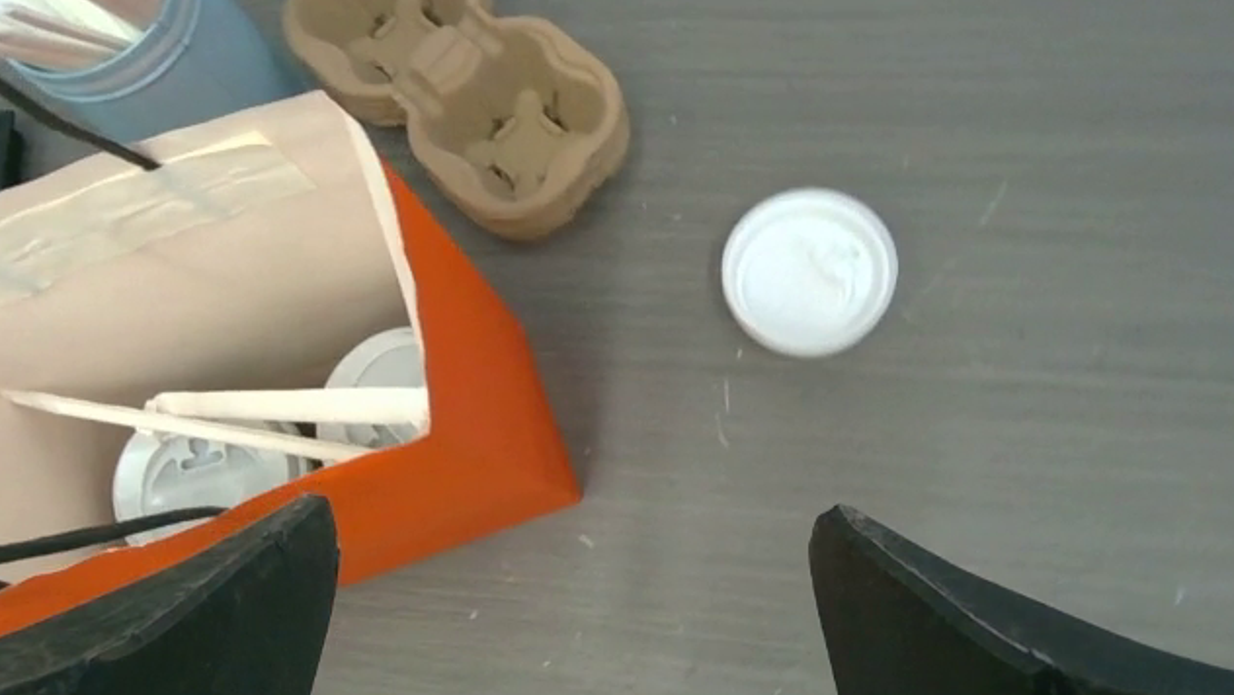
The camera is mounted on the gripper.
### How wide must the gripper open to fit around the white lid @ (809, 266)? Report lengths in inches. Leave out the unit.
3.6

